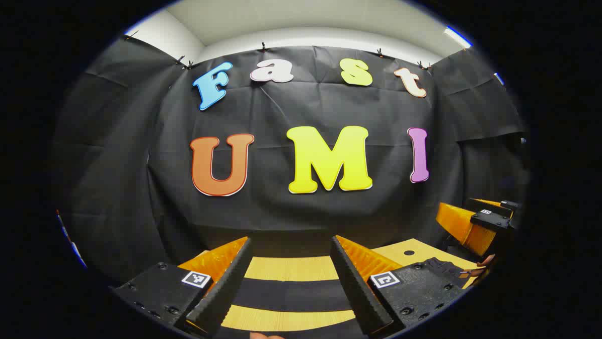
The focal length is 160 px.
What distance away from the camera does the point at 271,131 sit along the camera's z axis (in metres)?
0.453

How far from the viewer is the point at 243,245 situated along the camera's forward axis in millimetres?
111

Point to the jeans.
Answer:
(292, 294)

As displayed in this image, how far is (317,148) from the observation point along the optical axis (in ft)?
1.494

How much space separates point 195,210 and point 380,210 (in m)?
0.594

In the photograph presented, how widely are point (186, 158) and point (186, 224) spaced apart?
9.95 inches

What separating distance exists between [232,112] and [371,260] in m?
0.529

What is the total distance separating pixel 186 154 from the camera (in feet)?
1.401

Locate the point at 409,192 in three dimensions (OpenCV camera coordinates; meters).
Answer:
(0.384, 0.088, 0.468)

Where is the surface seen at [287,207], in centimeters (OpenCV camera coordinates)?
(-3.8, 12.1, 43.5)

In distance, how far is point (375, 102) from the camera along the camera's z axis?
48.8 cm

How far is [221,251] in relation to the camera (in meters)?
0.095

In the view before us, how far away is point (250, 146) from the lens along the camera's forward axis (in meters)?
0.443

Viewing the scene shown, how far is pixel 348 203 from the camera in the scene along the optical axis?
45.0 cm

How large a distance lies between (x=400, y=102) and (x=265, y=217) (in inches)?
26.73
